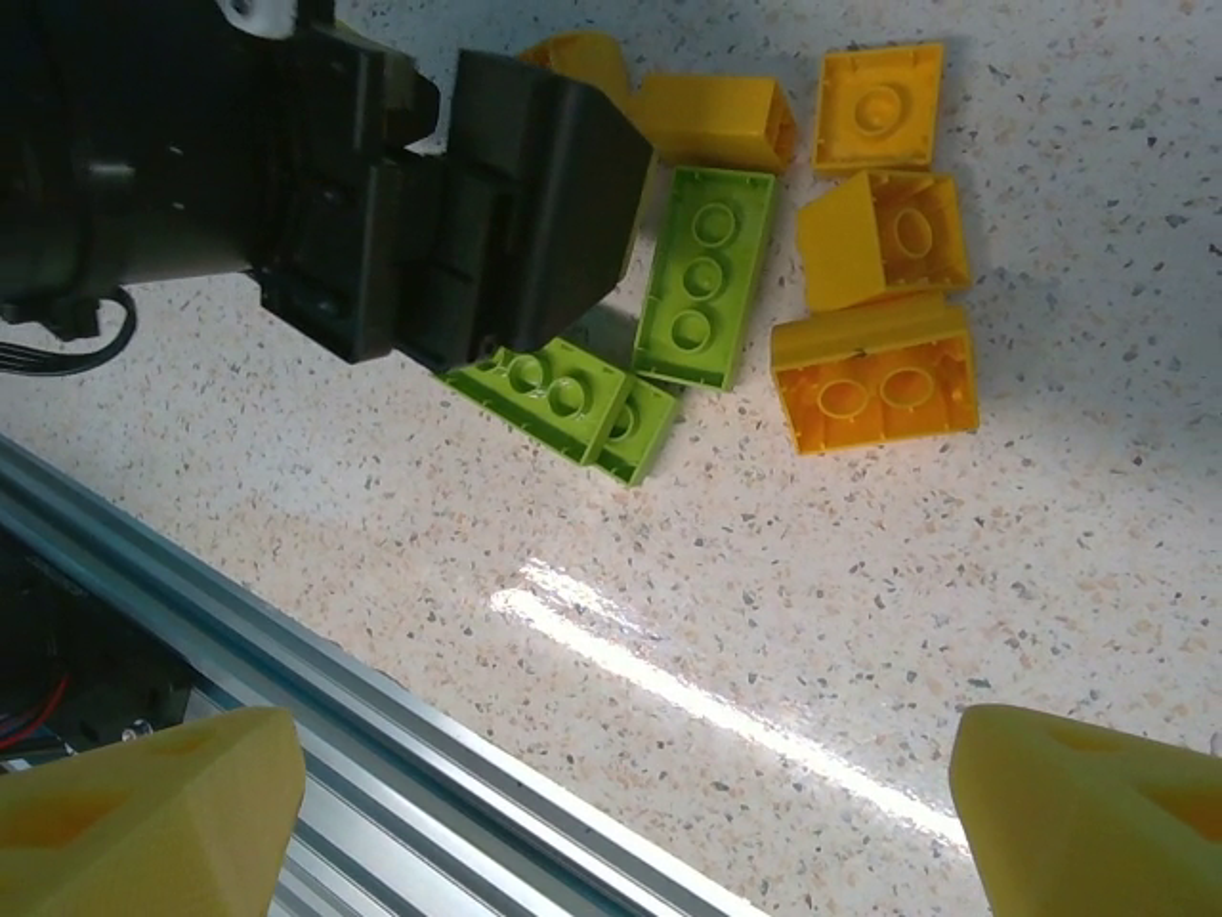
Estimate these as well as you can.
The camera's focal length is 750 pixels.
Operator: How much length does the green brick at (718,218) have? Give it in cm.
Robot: I'd put the green brick at (718,218) at 6.4 cm.
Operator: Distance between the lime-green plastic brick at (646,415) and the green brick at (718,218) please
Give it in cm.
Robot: 6.3 cm or so.
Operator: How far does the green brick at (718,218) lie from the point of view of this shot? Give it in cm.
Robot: I'd estimate 22.5 cm.
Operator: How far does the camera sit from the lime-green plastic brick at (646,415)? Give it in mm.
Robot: Maybe 234 mm.
